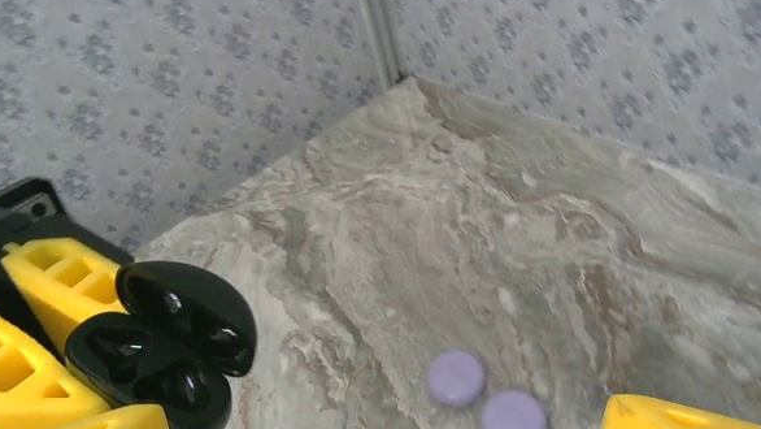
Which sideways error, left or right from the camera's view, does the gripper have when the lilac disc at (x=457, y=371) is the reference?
Left
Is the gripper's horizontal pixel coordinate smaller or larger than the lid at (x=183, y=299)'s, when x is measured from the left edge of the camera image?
Larger
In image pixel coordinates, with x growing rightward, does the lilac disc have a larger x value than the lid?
Yes
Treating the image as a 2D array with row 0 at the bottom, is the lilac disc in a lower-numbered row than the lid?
Yes
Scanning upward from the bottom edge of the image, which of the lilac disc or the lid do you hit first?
The lilac disc
